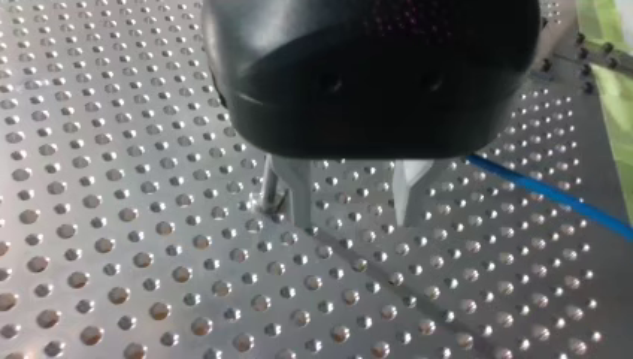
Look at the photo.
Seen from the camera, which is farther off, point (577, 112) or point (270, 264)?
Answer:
point (577, 112)
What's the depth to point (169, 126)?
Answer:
around 28 centimeters
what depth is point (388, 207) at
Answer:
around 27 centimeters
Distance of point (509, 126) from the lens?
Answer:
around 34 centimeters
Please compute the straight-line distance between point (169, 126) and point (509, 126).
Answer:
around 24 centimeters
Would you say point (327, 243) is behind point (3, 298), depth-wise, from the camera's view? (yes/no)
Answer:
yes
